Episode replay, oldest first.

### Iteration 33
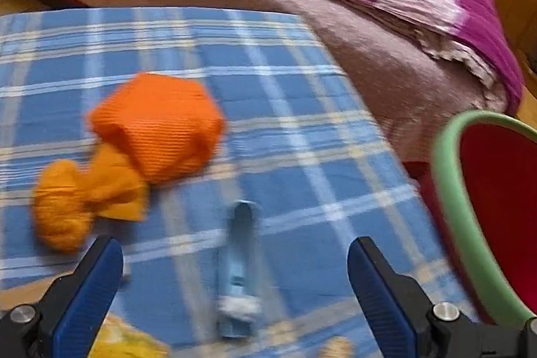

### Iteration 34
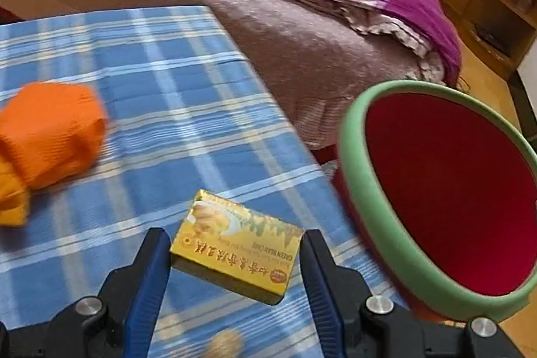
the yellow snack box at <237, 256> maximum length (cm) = 3.9
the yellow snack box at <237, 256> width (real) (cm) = 2.8
